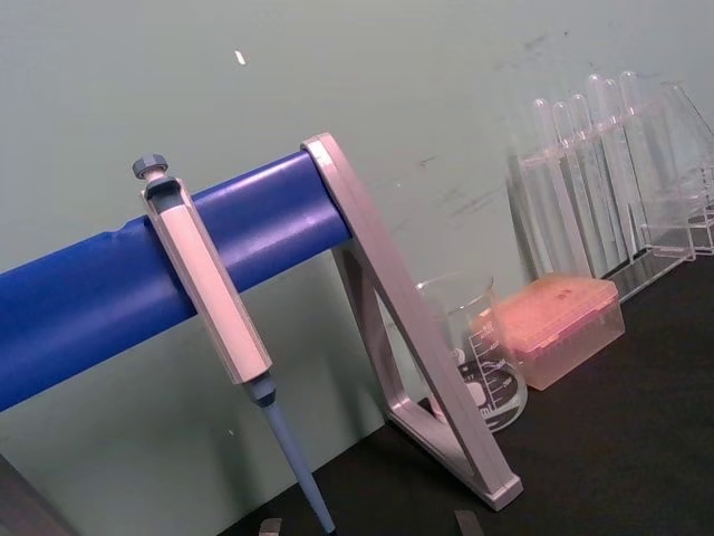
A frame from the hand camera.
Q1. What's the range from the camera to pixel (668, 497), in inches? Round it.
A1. 12 inches

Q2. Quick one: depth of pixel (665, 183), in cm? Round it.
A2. 59 centimetres

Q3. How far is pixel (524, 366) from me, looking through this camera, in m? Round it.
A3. 0.43 metres

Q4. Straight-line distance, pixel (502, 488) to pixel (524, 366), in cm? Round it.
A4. 13 centimetres

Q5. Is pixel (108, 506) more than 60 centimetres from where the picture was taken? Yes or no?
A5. no

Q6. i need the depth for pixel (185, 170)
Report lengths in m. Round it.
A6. 0.39 metres

